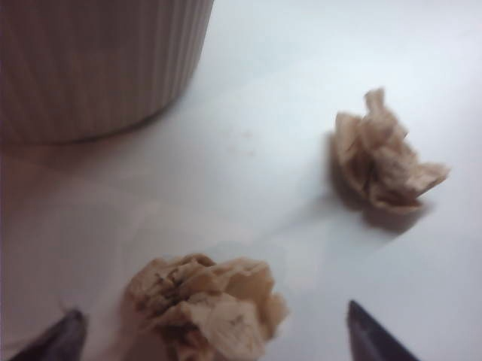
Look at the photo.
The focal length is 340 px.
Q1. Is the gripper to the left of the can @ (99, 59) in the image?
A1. no

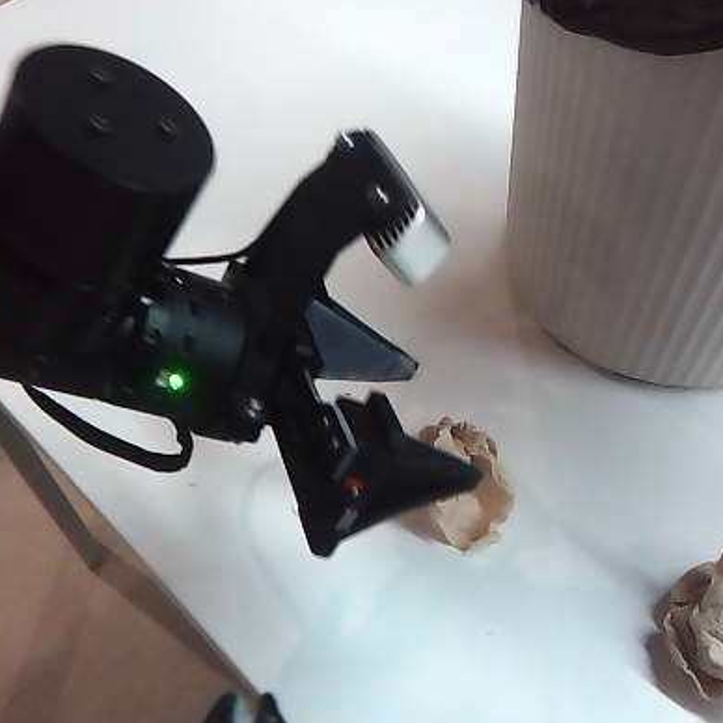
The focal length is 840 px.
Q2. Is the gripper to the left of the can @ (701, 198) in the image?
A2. yes

